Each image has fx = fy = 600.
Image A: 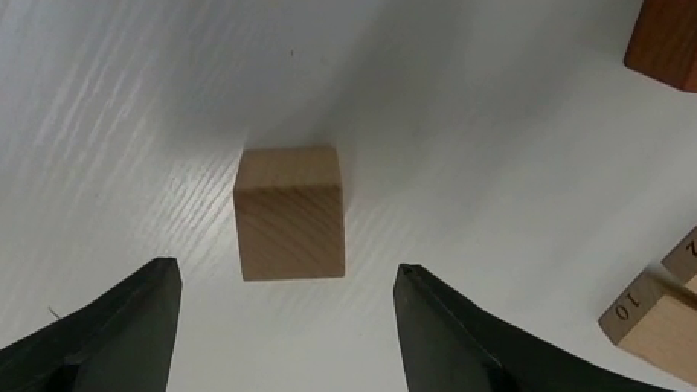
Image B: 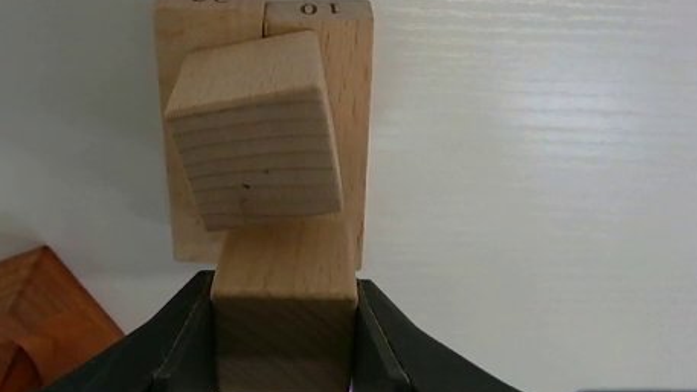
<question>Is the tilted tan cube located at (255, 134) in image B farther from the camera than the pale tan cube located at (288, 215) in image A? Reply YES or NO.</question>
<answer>NO</answer>
